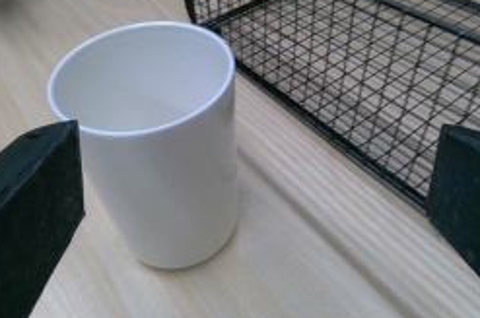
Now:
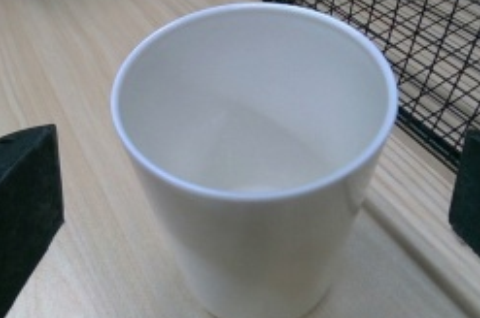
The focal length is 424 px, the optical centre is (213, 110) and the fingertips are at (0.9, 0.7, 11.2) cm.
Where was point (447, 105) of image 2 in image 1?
[334, 99]
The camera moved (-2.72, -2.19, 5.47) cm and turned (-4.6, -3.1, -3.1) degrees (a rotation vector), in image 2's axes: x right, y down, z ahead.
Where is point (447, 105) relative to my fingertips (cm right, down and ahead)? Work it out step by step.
In image 1: (334, 99)
Lens distortion: small
With the camera's turn undone = (334, 99) rotated by (4.6, 3.1, 3.1) degrees = (361, 72)
Shift in x = 361 − 447 = -86 px
Pixels from centre = 361 − 213 = 148 px
Depth = (focal length × move right − pixels from centre × move ahead) ÷ shift = (424 × (-2.72) − 148 × 5.47) ÷ (-86) = (-1153.28 − 809.56) ÷ (-86) = -1962.84 ÷ (-86) = 22.8 cm
Right of the camera = (x − centre x) × depth ÷ focal length = (447 − 213) × 22.8 ÷ 424 = 12.6 cm
Down from the camera = (y − centre y) × depth ÷ focal length = (105 − 110) × 22.8 ÷ 424 = -0.3 cm
Offset = (right, down, depth) − fingertips = (12.6, -0.3, 22.8) − (0.9, 0.7, 11.2) = (11.7, -1.0, 11.6) cm
Between the fingers? no
